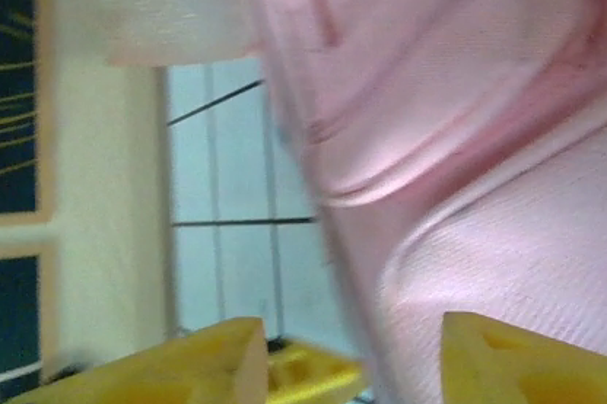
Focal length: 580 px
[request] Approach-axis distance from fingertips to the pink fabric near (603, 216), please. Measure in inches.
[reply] 1.1
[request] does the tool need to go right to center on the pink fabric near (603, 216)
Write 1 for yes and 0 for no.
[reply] 1
